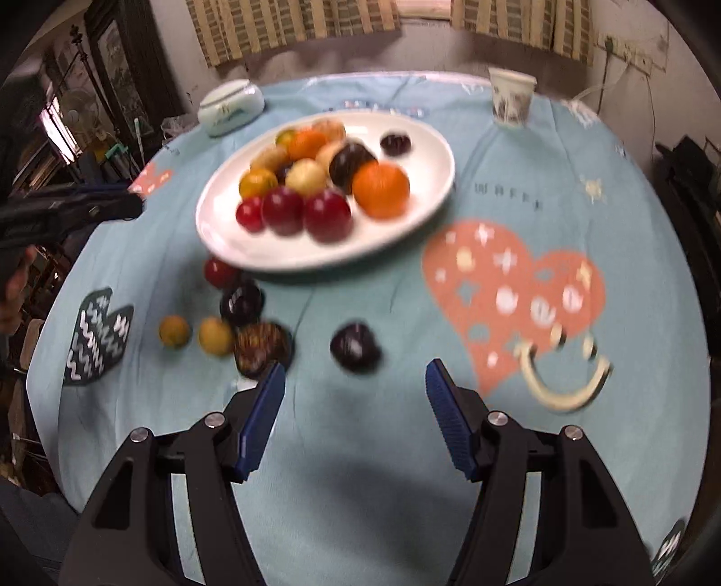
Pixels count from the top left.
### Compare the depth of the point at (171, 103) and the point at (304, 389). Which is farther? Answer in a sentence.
As for the point at (171, 103) and the point at (304, 389), the farther away is the point at (171, 103).

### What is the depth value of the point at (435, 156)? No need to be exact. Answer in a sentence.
The point at (435, 156) lies at roughly 24 centimetres from the camera.

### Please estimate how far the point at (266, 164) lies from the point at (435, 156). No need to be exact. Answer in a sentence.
The distance from the point at (266, 164) to the point at (435, 156) is 17 centimetres.

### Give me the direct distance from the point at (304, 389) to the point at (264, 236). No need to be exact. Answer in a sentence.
The distance from the point at (304, 389) to the point at (264, 236) is 14 centimetres.

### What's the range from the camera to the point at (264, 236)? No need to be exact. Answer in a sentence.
The point at (264, 236) sits 23 centimetres from the camera.

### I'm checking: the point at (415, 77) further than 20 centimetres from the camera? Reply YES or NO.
YES

